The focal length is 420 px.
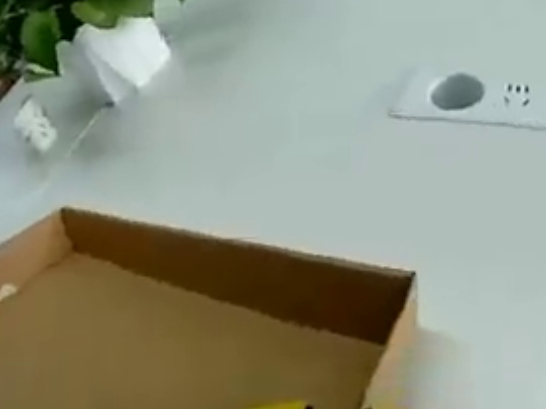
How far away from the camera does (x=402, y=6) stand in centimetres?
40.0

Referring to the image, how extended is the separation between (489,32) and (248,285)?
0.973 ft

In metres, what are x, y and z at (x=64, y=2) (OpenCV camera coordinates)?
(-0.257, -0.236, 0.414)

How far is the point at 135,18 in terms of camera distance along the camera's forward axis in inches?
20.12

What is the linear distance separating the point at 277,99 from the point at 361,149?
121 mm

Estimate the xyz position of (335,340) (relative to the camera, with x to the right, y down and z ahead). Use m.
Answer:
(0.028, 0.065, 0.189)

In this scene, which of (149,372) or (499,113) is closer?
(149,372)

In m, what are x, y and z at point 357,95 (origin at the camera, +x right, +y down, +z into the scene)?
(0.067, -0.090, 0.330)

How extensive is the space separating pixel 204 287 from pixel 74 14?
39.1cm

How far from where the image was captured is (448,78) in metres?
0.296

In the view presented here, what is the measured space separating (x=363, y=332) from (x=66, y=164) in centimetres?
49.1

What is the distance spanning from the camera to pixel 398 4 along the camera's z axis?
40.5 centimetres

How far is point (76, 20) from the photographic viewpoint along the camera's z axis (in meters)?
0.438

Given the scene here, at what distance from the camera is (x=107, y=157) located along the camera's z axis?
18.54 inches

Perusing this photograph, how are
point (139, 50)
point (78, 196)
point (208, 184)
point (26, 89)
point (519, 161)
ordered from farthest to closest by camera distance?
point (26, 89)
point (139, 50)
point (78, 196)
point (208, 184)
point (519, 161)

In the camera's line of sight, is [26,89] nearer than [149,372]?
No

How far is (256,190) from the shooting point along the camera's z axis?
311mm

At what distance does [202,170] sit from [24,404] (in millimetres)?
236

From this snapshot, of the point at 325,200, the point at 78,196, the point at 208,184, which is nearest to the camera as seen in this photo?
the point at 325,200

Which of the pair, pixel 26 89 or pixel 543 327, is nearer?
pixel 543 327

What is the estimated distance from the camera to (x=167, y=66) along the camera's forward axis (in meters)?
0.572

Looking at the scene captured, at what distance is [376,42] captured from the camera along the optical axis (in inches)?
14.62

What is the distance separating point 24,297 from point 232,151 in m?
0.214
